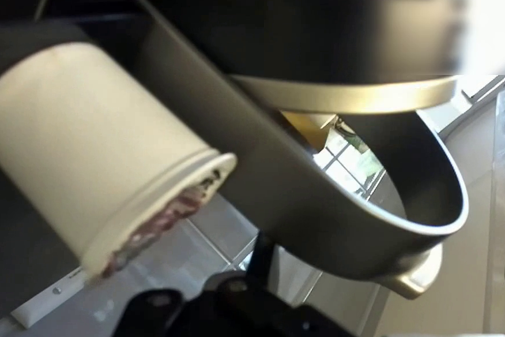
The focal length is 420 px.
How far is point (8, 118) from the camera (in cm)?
9.3
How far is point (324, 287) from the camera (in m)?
0.693
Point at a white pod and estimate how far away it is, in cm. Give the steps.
Position in the image: (114, 169)
Edges: (30, 201), (153, 97)
Size in the image = √((153 - 30)² + (201 - 97)²) = 161 px
Real size ≈ 3.7 cm
Depth = focal length · real size / size in the image = 420 · 3.7 / 161 = 9.7 cm
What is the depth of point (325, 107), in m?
0.122
